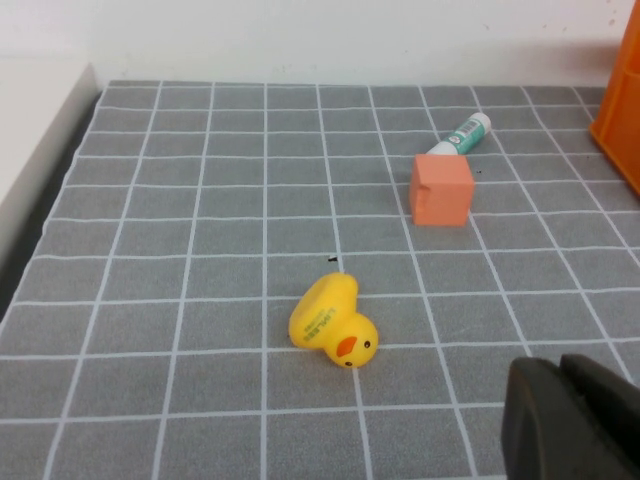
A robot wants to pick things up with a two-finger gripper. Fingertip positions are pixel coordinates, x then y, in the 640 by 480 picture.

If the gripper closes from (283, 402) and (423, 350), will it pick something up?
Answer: No

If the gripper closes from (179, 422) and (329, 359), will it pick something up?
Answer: No

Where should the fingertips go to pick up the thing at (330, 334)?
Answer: [[269, 362], [384, 307]]

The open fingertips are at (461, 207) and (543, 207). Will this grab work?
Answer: No

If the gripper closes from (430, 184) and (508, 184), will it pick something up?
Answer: No

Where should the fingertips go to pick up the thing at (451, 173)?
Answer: [[395, 200], [476, 202]]

